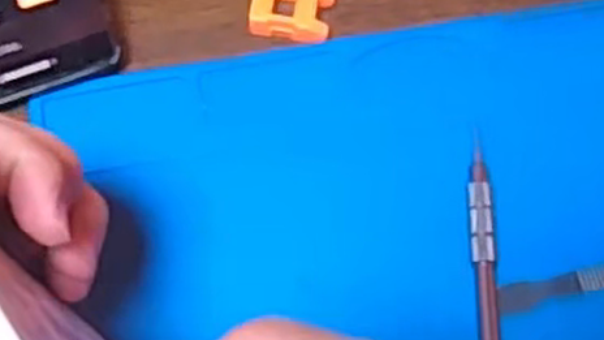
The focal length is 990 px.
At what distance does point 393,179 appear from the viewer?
397 mm

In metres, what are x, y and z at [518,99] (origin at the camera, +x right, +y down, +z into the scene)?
(0.092, -0.030, 0.415)

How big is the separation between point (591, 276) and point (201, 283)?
0.15 metres

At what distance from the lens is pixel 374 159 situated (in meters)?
0.40

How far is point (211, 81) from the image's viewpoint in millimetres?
417

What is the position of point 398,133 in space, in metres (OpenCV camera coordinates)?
(0.040, -0.015, 0.405)

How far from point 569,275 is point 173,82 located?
179mm

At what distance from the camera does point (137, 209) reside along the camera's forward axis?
0.39 m

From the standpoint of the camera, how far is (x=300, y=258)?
1.254 ft

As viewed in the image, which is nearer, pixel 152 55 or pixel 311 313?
pixel 311 313

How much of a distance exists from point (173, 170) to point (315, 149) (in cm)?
5.7

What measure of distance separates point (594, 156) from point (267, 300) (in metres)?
0.15

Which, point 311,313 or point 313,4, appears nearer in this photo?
point 311,313

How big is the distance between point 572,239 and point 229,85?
0.503 feet

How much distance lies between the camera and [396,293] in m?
0.38

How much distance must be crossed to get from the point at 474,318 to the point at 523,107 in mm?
95

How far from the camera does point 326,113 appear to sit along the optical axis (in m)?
0.41

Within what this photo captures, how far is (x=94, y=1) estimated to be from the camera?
0.41m

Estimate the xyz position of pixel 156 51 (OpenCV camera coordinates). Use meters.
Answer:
(-0.063, -0.051, 0.428)

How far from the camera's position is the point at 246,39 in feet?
1.42

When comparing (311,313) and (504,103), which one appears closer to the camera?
(311,313)
